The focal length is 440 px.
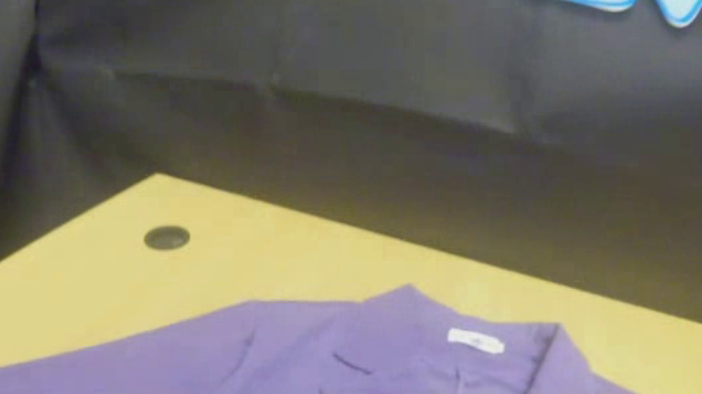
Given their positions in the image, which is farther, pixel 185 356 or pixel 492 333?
pixel 492 333

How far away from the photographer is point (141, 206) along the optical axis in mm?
517

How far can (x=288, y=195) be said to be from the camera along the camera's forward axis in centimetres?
55.2

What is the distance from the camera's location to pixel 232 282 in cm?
39.9

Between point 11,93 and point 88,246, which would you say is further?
point 11,93

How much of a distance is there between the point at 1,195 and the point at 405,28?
2.597 feet

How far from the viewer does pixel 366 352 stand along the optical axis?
12.92 inches

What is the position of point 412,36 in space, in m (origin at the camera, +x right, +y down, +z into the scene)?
(0.068, -0.192, 0.419)

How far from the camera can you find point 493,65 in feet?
1.31

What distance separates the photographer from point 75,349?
277mm

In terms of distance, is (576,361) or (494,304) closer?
(576,361)

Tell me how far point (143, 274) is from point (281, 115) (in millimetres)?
266

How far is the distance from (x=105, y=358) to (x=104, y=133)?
0.48 meters

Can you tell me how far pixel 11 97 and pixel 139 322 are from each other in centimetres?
65.3

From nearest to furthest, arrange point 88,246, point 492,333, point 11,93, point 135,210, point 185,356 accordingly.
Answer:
point 185,356 → point 492,333 → point 88,246 → point 135,210 → point 11,93

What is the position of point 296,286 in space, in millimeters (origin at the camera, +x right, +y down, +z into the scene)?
(-53, 100, 408)

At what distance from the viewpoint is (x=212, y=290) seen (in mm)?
383

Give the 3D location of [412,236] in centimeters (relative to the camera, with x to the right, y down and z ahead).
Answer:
(7.5, 5.3, 51.1)

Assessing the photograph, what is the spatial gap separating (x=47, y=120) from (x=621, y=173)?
0.90 m

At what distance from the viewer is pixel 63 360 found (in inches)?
10.07

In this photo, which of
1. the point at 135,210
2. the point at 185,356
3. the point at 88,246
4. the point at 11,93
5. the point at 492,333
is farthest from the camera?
the point at 11,93

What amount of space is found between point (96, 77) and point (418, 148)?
20.26 inches

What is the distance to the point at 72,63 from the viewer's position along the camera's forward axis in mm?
587
